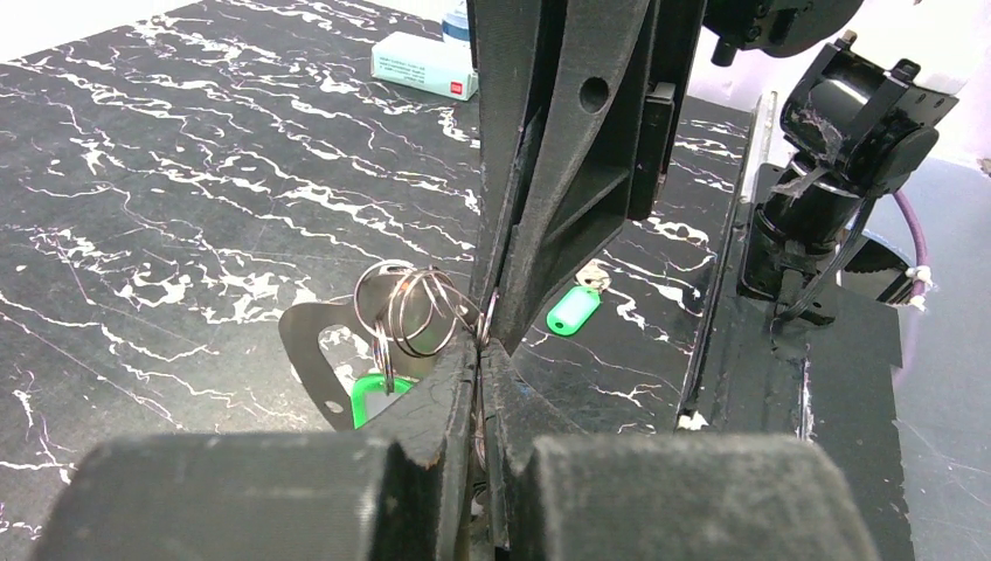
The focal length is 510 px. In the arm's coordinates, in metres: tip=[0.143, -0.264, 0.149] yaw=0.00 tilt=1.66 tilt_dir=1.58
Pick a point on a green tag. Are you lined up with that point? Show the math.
Green tag: pixel (569, 314)
Going straight down, the gripper lands at: (450, 519)
Error right in the picture ≈ 0.073 m
Error up in the picture ≈ 0.134 m
Picture right, in the arm's axes = (cos(yaw), sin(yaw)) = (cos(0.00), sin(0.00)) = (1.000, 0.000)
Picture up, in the arm's axes = (-sin(yaw), cos(yaw)) = (0.000, 1.000)
Move = error right × picture right + error up × picture up = 0.073 × (1.000, 0.000) + 0.134 × (0.000, 1.000) = (0.073, 0.134) m
Target = tip + move = (0.143, -0.264) + (0.073, 0.134) = (0.216, -0.130) m
Length of the move = √(0.073² + 0.134²) = 0.153 m
Lined up (within 0.02 m)? 0.153 ≥ 0.02, so no
